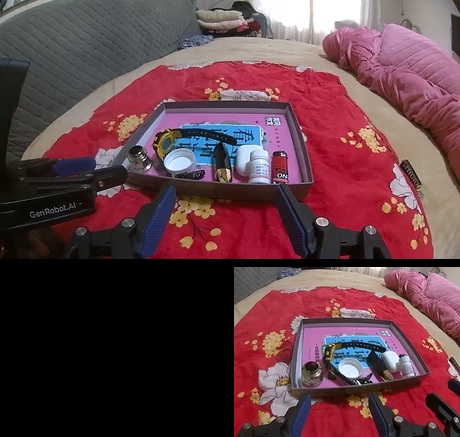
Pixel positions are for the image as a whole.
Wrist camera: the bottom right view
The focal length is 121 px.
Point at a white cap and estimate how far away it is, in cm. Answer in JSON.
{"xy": [350, 367], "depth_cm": 24.8}
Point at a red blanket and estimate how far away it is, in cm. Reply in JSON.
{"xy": [341, 423], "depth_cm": 18.4}
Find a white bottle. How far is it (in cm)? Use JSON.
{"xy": [406, 366], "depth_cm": 22.4}
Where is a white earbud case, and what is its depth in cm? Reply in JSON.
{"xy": [390, 361], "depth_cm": 25.6}
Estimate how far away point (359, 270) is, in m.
2.080
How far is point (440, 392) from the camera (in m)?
0.232
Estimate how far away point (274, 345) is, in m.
0.285
